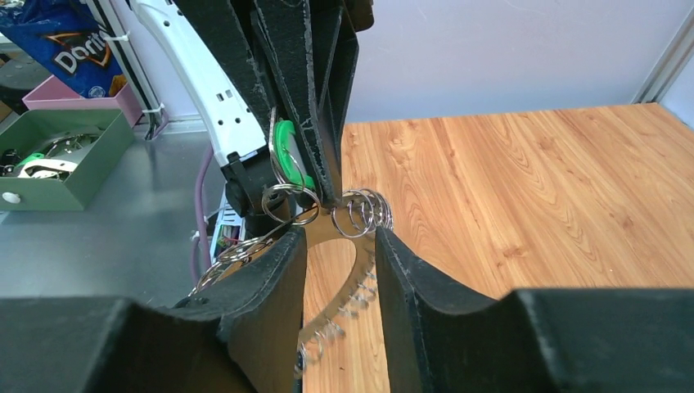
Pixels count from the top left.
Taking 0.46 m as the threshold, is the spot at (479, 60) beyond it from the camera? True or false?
True.
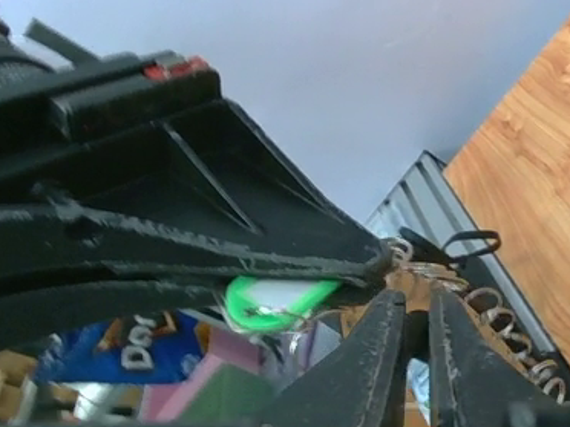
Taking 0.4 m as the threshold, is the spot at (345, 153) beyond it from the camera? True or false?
True.
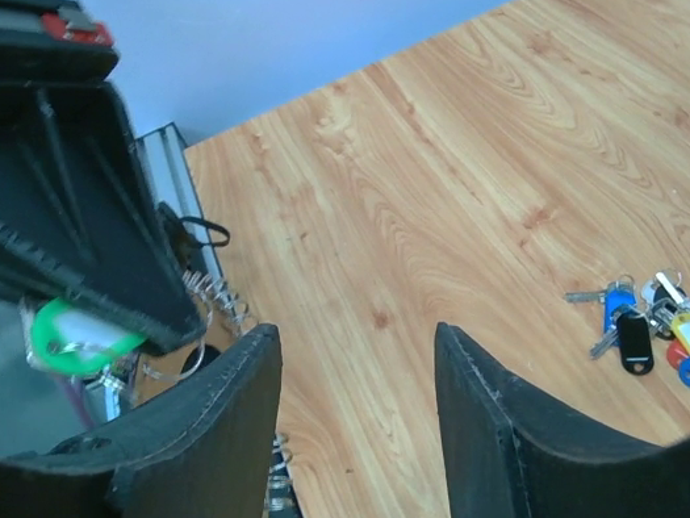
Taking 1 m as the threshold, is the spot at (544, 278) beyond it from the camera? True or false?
False.
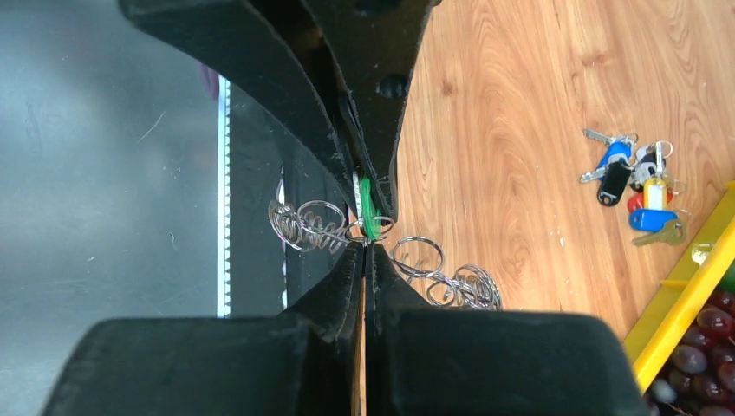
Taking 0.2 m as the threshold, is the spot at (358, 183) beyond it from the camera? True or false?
False.
